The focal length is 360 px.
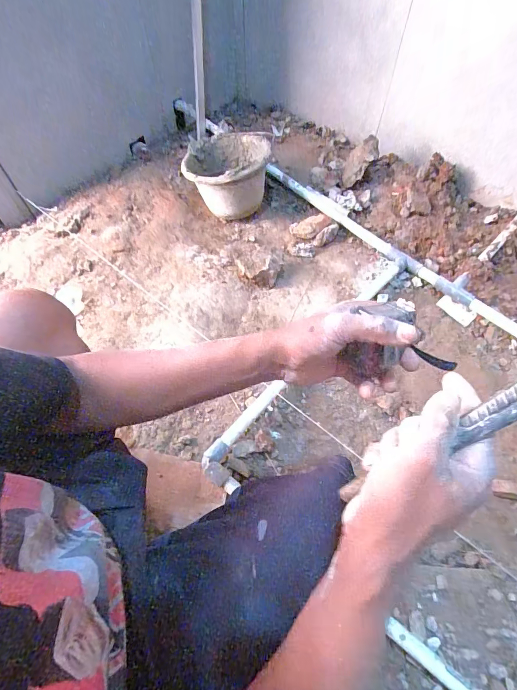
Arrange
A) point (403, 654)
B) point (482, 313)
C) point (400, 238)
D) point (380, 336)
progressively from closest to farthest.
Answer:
point (380, 336) < point (403, 654) < point (482, 313) < point (400, 238)

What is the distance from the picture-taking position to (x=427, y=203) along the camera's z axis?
1.10 metres

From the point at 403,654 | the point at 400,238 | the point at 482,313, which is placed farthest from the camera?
the point at 400,238

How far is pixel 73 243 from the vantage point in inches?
39.11

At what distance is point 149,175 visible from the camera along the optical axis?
120.5 cm

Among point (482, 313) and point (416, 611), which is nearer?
point (416, 611)

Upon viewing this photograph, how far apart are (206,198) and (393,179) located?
588mm

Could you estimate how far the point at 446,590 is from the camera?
0.66 meters

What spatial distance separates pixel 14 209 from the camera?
106.8 centimetres

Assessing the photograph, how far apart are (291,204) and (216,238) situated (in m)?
0.28

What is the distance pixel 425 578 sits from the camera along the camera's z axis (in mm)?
668

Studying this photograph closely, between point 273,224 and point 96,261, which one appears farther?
point 273,224

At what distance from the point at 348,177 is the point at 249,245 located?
0.38 meters

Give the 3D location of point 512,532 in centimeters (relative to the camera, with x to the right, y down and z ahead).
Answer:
(49.2, 36.3, 70.1)

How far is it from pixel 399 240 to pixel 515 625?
909mm

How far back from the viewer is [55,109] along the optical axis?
112.5 centimetres

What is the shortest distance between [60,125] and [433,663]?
1.62 meters

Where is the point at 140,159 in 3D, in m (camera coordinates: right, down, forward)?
(-0.399, -0.631, 1.230)

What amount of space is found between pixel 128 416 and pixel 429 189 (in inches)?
43.93

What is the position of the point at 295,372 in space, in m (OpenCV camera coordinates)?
(0.035, 0.027, 0.348)

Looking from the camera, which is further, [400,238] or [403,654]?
[400,238]

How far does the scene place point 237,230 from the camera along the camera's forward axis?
108.4cm

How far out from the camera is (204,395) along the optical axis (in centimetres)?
38.4
